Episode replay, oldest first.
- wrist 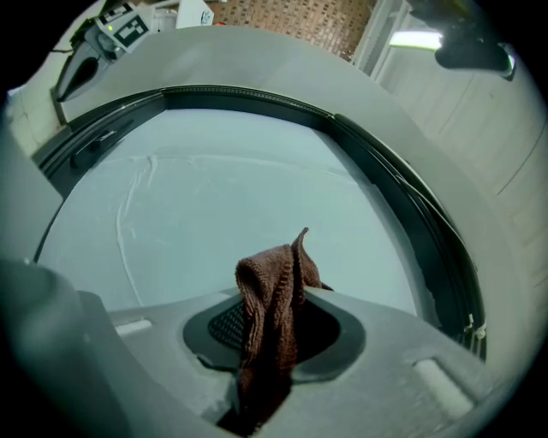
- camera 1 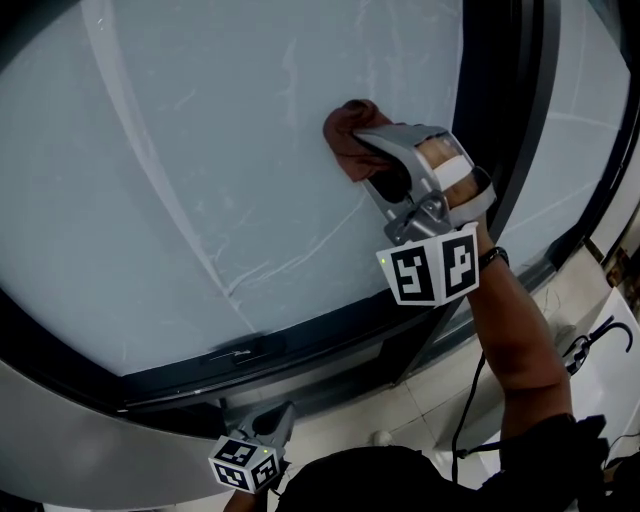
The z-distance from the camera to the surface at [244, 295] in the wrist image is 7.9 cm.
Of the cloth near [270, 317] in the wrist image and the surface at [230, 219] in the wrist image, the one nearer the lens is the cloth near [270, 317] in the wrist image.
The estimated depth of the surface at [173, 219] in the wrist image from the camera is 12.8 cm.
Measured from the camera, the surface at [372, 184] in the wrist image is 33.9 cm away.
